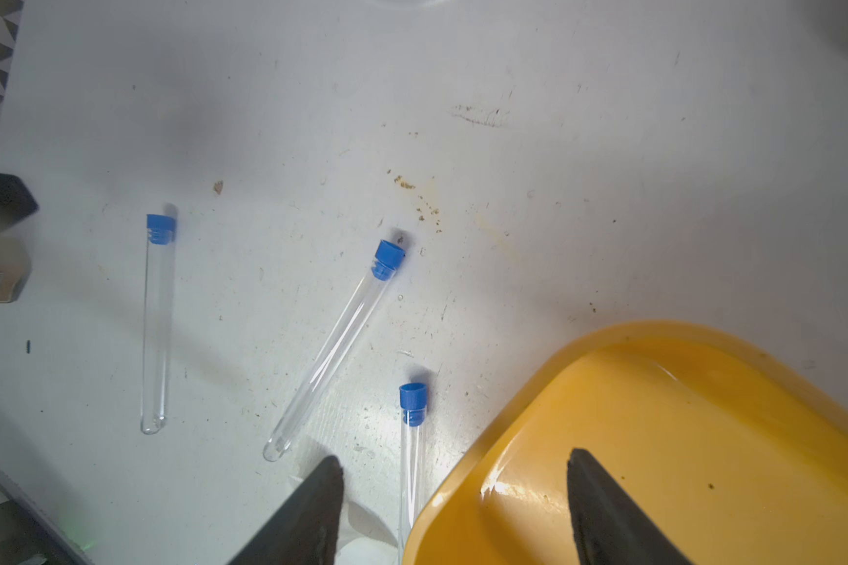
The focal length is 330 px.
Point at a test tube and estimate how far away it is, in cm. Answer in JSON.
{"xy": [389, 254], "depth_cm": 19.3}
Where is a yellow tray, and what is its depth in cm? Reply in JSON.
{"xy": [740, 458], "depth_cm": 14.9}
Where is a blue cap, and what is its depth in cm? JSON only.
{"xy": [412, 391], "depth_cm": 18.4}
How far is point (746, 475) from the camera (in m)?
0.15
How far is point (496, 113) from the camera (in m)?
0.19
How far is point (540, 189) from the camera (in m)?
0.18
